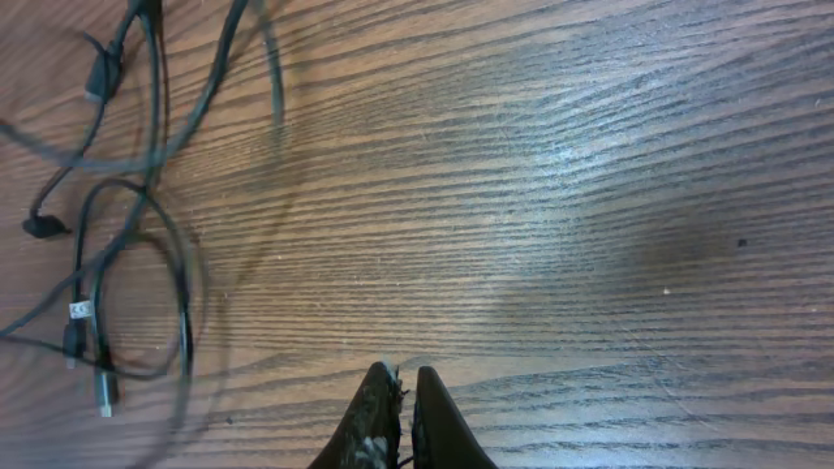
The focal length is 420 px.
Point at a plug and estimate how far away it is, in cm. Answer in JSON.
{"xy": [106, 73], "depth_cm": 23.8}
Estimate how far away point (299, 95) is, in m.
0.187
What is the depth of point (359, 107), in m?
0.175
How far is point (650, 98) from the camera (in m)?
0.131
